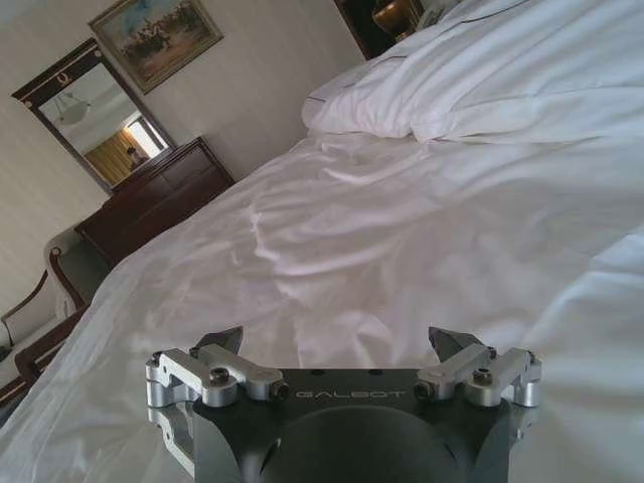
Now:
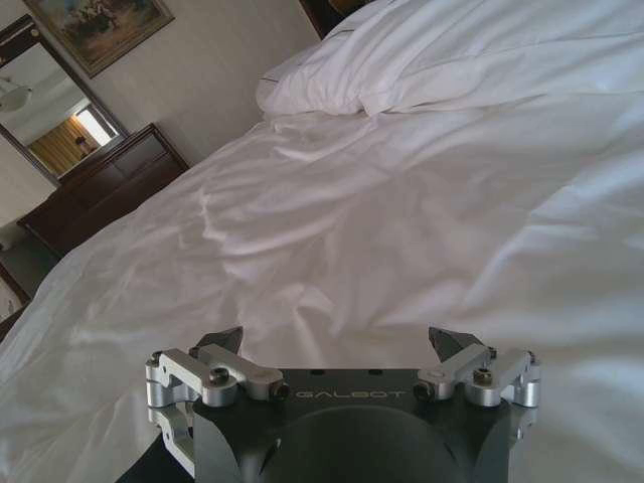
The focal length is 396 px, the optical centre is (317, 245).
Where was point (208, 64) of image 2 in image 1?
[254, 80]
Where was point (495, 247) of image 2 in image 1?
[556, 289]
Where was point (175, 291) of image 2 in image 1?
[231, 307]
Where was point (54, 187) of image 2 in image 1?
[108, 196]
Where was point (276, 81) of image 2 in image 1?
[323, 100]
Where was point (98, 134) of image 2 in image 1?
[147, 145]
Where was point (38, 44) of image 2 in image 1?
[100, 64]
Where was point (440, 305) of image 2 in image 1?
[501, 343]
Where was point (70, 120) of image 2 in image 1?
[123, 131]
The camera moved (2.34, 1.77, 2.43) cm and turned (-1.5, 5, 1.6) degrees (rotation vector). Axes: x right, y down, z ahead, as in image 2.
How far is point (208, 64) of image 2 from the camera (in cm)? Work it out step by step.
In image 1: (254, 80)
Lens distortion: small
Without the rotation = (254, 80) rotated by (1.5, -5, -1.6) degrees = (212, 67)
Disparity in x = 212 - 208 = 4 px, too small to triangulate
Depth ≈ 320.4 cm
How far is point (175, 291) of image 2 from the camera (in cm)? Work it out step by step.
In image 1: (231, 307)
Lens distortion: small
Without the rotation = (231, 307) rotated by (1.5, -5, -1.6) degrees = (196, 301)
Disparity in x = 196 - 175 = 21 px
Pixels from centre = 196 - 317 = -121 px
Depth = (focal length × move right - pixels from centre × move ahead) / disparity = (396 × 2.34 - (-121) × 2.43) / 21 = (926.64 - (-294.03)) / 21 = 1220.67 / 21 = 58.1 cm
